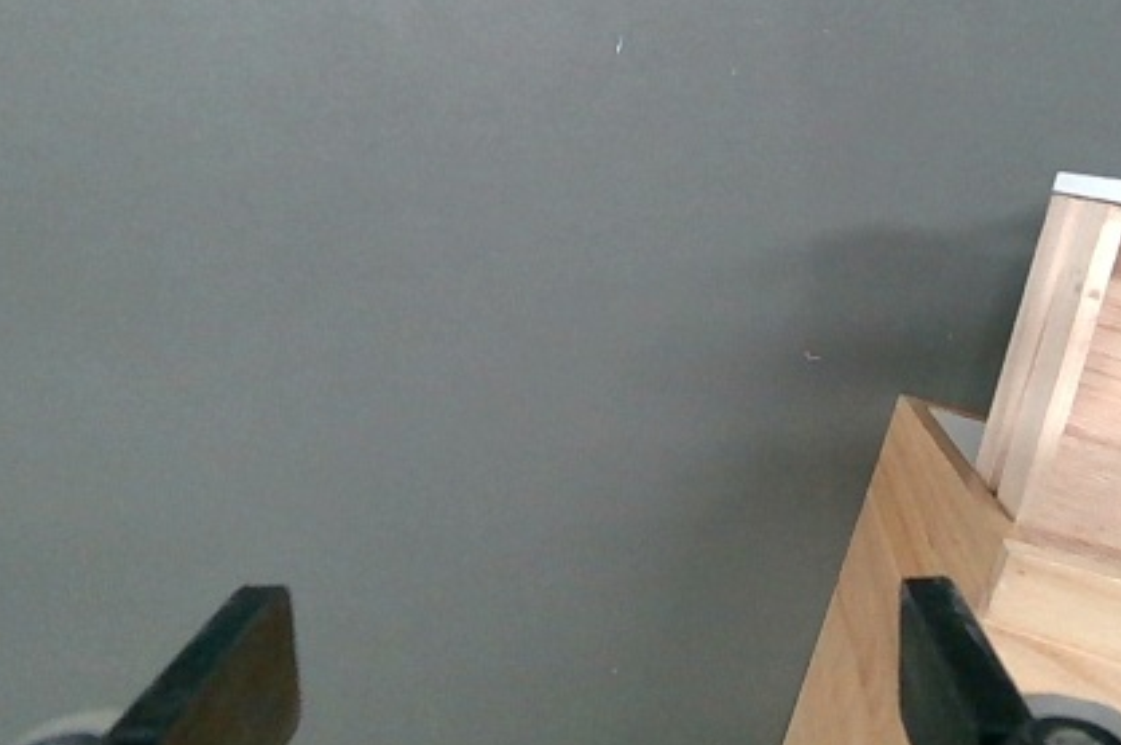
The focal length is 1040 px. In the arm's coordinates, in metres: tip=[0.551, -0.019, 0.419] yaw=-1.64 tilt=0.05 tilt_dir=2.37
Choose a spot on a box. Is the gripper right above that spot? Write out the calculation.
Box: at (870, 676)
Going straight down, the gripper lands at: (676, 271)
Offset right in the picture ≈ 0.093 m
Offset up in the picture ≈ -0.185 m
Picture right, in the arm's axes = (cos(yaw), sin(yaw)) = (cos(-1.64), sin(-1.64)) = (-0.069, -0.998)
Picture up, in the arm's axes = (-sin(yaw), cos(yaw)) = (0.998, -0.069)
Move = offset right × picture right + offset up × picture up = 0.093 × (-0.069, -0.998) + (-0.185) × (0.998, -0.069) = (-0.191, -0.080) m
New position = tip + move = (0.551, -0.019) + (-0.191, -0.080) = (0.360, -0.099) m
Length of the move = √((-0.191)² + (-0.080)²) = 0.207 m
Lined up (within 0.02 m)? 0.207 ≥ 0.02, so no
